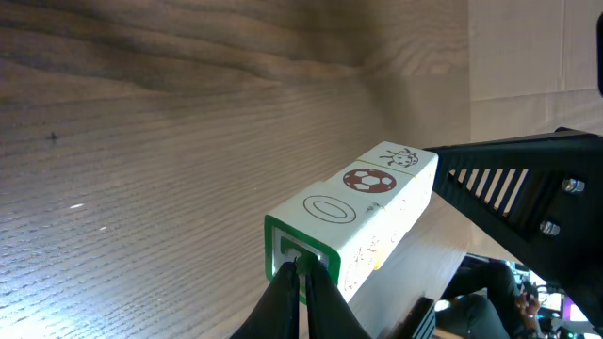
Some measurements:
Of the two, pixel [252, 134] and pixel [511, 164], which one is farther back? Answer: pixel [252, 134]
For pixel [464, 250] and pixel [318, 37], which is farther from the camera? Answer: pixel [464, 250]
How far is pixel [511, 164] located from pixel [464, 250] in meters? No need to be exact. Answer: 0.75 meters
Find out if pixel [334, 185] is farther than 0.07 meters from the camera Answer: yes
